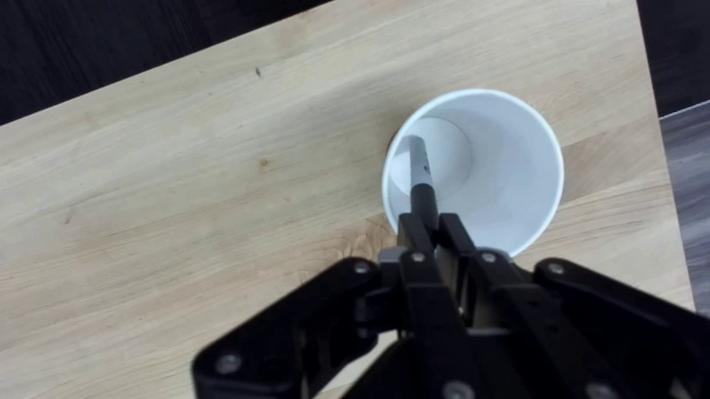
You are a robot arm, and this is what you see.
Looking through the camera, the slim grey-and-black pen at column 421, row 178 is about 21.0 centimetres away.
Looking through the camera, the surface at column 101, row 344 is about 32.0 centimetres away.
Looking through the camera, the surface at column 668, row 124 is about 117.9 centimetres away.
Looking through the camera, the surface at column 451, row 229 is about 15.3 centimetres away.
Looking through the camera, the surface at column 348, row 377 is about 11.5 centimetres away.
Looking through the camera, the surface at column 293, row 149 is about 29.6 centimetres away.
